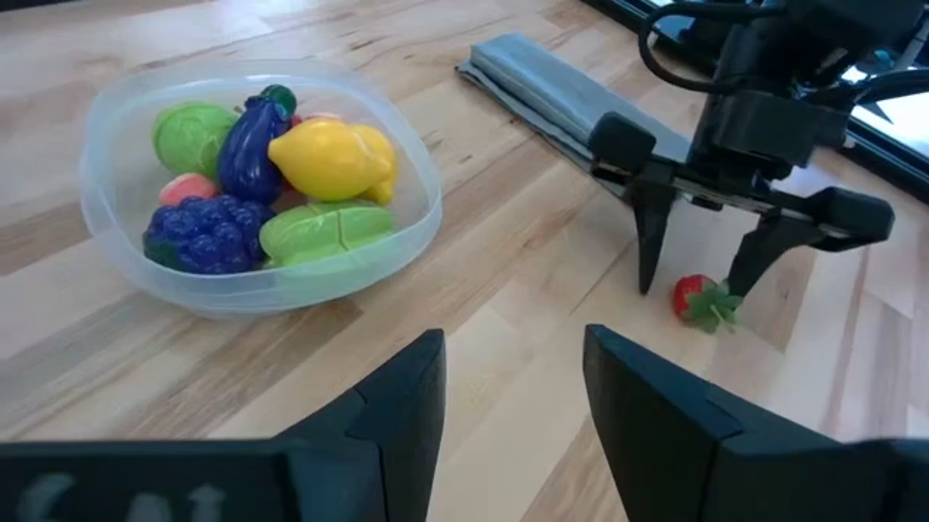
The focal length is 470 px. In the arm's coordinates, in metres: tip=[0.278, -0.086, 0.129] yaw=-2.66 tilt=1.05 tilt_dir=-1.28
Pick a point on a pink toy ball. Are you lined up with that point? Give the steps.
Pink toy ball: pixel (192, 183)
Going straight down, the gripper lands at: (397, 490)
Gap right in the picture ≈ -0.128 m
Gap up in the picture ≈ 0.133 m
Picture right, in the arm's axes = (cos(yaw), sin(yaw)) = (cos(-2.66), sin(-2.66)) = (-0.886, -0.463)
Picture up, in the arm's axes = (-sin(yaw), cos(yaw)) = (0.463, -0.886)
Move = gap right × picture right + gap up × picture up = -0.128 × (-0.886, -0.463) + 0.133 × (0.463, -0.886) = (0.175, -0.059) m
New position = tip + move = (0.278, -0.086) + (0.175, -0.059) = (0.453, -0.145) m
Length of the move = √(0.175² + (-0.059)²) = 0.185 m
Lined up (within 0.02 m)? 0.185 ≥ 0.02, so no
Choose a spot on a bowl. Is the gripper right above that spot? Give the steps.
Bowl: pixel (253, 292)
Going straight down, the gripper lands at: (397, 490)
Gap right in the picture ≈ -0.079 m
Gap up in the picture ≈ 0.066 m
Picture right, in the arm's axes = (cos(yaw), sin(yaw)) = (cos(-2.66), sin(-2.66)) = (-0.886, -0.463)
Picture up, in the arm's axes = (-sin(yaw), cos(yaw)) = (0.463, -0.886)
Move = gap right × picture right + gap up × picture up = -0.079 × (-0.886, -0.463) + 0.066 × (0.463, -0.886) = (0.101, -0.022) m
New position = tip + move = (0.278, -0.086) + (0.101, -0.022) = (0.379, -0.108) m
Length of the move = √(0.101² + (-0.022)²) = 0.103 m
Lined up (within 0.02 m)? 0.103 ≥ 0.02, so no
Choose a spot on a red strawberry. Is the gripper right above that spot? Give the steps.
Red strawberry: pixel (704, 305)
Going straight down, the gripper lands at: (397, 490)
Gap right in the picture ≈ 0.191 m
Gap up in the picture ≈ 0.121 m
Picture right, in the arm's axes = (cos(yaw), sin(yaw)) = (cos(-2.66), sin(-2.66)) = (-0.886, -0.463)
Picture up, in the arm's axes = (-sin(yaw), cos(yaw)) = (0.463, -0.886)
Move = gap right × picture right + gap up × picture up = 0.191 × (-0.886, -0.463) + 0.121 × (0.463, -0.886) = (-0.113, -0.196) m
New position = tip + move = (0.278, -0.086) + (-0.113, -0.196) = (0.165, -0.282) m
Length of the move = √((-0.113)² + (-0.196)²) = 0.226 m
Lined up (within 0.02 m)? 0.226 ≥ 0.02, so no
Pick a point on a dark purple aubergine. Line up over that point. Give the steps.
Dark purple aubergine: pixel (250, 174)
Going straight down, the gripper lands at: (397, 490)
Gap right in the picture ≈ -0.099 m
Gap up in the picture ≈ 0.135 m
Picture right, in the arm's axes = (cos(yaw), sin(yaw)) = (cos(-2.66), sin(-2.66)) = (-0.886, -0.463)
Picture up, in the arm's axes = (-sin(yaw), cos(yaw)) = (0.463, -0.886)
Move = gap right × picture right + gap up × picture up = -0.099 × (-0.886, -0.463) + 0.135 × (0.463, -0.886) = (0.150, -0.074) m
New position = tip + move = (0.278, -0.086) + (0.150, -0.074) = (0.428, -0.160) m
Length of the move = √(0.150² + (-0.074)²) = 0.167 m
Lined up already (within 0.02 m)? 0.167 ≥ 0.02, so no
